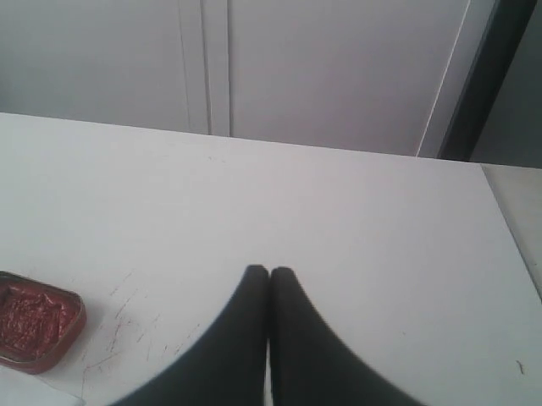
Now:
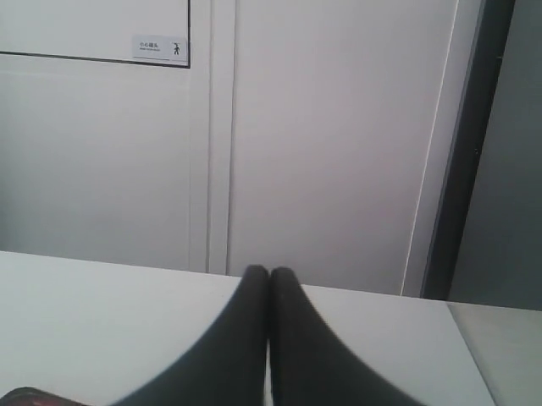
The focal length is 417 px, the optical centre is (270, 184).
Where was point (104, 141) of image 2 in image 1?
out of view
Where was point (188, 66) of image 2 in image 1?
out of view
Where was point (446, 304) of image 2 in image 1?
[481, 166]
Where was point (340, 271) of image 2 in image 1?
[353, 127]
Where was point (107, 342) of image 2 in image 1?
[93, 218]
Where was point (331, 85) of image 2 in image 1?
out of view
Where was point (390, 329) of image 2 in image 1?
[415, 197]
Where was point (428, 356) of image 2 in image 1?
[457, 228]
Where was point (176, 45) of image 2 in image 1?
out of view
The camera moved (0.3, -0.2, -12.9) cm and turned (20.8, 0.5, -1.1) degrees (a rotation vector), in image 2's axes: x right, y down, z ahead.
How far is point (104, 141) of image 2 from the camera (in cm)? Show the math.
In image 1: out of view, so can't triangulate
Depth ≈ 110.3 cm
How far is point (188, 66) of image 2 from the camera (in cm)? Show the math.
In image 1: out of view, so can't triangulate
Depth ≈ 101.5 cm
